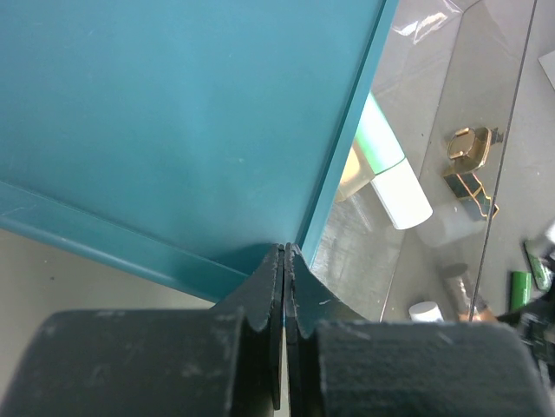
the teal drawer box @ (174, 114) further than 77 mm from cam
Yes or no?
Yes

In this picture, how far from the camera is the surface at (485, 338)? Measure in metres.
0.033 m.

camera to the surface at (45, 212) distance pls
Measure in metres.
Roughly 0.120 m from the viewpoint.

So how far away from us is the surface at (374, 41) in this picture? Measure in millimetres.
The camera is 191 mm from the surface at (374, 41).

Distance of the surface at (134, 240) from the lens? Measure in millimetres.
130 mm.

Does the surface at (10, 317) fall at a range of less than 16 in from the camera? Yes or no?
Yes

